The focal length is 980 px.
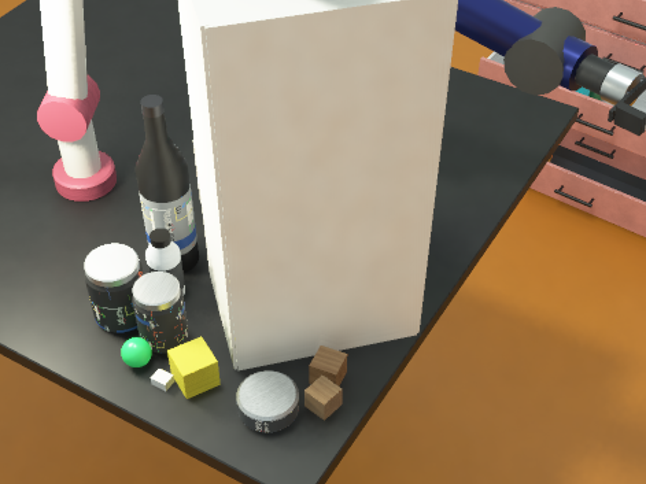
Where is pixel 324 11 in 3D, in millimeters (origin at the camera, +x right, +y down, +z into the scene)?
(1, -237, 1028)

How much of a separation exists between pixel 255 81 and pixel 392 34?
0.15 m

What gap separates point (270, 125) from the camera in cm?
111.0

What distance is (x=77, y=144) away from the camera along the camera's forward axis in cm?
159.0

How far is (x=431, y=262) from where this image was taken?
1549 millimetres

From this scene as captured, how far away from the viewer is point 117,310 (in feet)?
4.59

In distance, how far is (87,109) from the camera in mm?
1547

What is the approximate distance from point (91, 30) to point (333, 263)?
0.99 metres

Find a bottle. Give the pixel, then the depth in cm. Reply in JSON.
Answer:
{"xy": [166, 184], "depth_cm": 140.0}

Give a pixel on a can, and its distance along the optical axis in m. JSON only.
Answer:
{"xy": [268, 402], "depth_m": 1.307}

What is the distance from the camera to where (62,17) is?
4.680ft

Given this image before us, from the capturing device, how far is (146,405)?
134.6 centimetres

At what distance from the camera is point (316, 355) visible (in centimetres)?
135.9

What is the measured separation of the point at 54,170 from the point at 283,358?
0.55 meters

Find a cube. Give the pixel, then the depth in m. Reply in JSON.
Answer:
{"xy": [328, 365], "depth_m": 1.347}

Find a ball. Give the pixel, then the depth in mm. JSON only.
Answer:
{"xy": [136, 353], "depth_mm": 1365}

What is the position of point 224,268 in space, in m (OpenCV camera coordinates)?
(-0.126, 0.033, 1.248)
